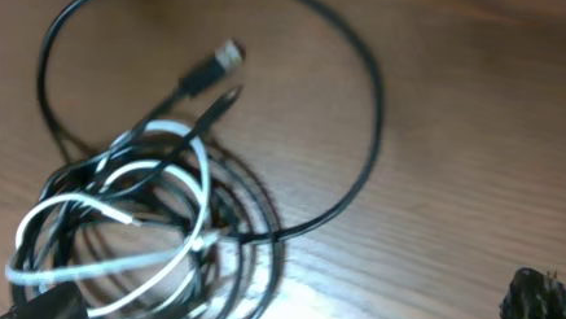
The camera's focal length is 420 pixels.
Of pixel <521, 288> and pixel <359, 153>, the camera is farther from pixel <359, 153>.
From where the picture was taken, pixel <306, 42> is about 0.246 m away.
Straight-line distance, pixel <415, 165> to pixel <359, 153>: 0.031 m.
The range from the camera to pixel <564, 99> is 0.216 m.
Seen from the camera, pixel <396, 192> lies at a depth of 0.236 m.
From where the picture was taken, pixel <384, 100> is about 0.237 m away.
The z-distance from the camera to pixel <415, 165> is 0.233 m.
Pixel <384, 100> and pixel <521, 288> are 0.160 m apart.
